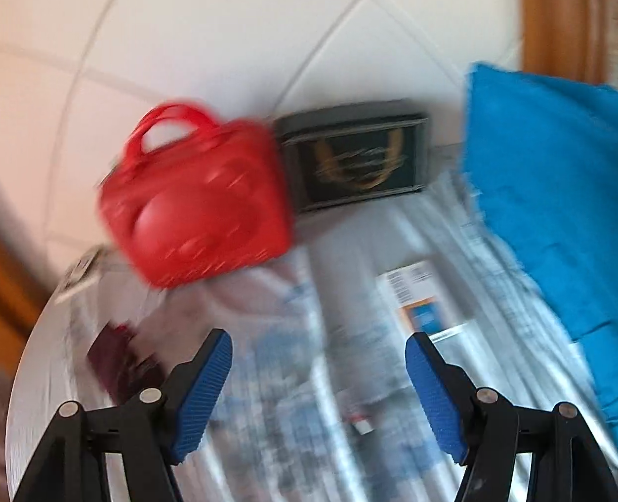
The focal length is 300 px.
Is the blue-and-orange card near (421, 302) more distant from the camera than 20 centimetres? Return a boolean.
true
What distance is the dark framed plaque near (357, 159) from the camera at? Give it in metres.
It's roughly 0.541 metres from the lens.
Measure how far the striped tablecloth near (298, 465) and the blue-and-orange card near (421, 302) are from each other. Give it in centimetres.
About 26.8 centimetres.
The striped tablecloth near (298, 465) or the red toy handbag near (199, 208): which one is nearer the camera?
It's the striped tablecloth.
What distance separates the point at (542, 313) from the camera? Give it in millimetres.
It's roughly 333 millimetres from the lens.
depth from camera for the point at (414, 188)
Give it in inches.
It's roughly 23.7 inches from the lens.
